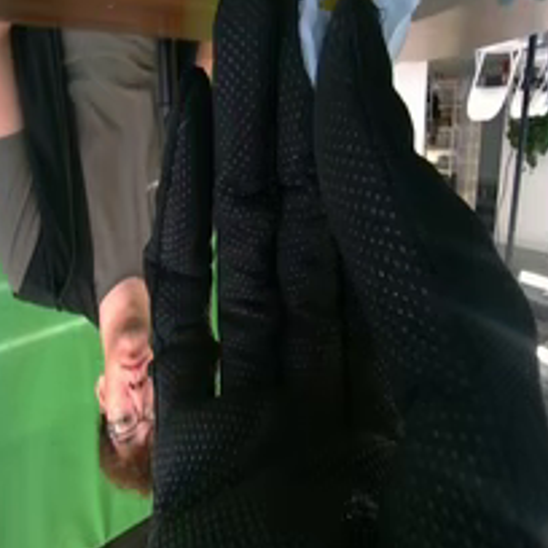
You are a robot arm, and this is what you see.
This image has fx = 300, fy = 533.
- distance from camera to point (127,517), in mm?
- 1173mm
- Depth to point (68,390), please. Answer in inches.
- 39.8in
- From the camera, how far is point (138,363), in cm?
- 73.2cm
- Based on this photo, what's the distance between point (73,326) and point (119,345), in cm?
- 41.6cm
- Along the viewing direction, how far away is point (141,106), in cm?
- 66.4cm
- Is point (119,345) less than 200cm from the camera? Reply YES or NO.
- YES
